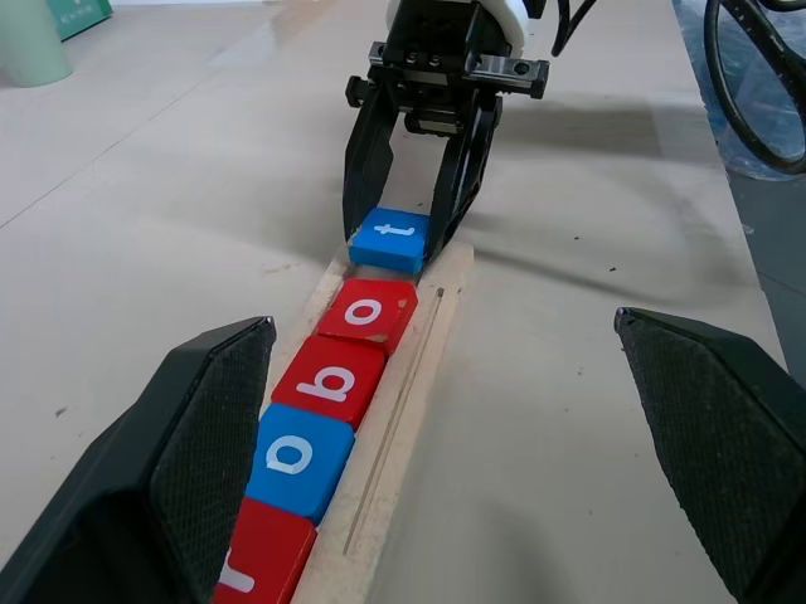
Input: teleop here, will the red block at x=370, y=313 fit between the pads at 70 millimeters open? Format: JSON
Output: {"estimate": true}
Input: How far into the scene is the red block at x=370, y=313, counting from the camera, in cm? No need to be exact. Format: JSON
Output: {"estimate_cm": 19}
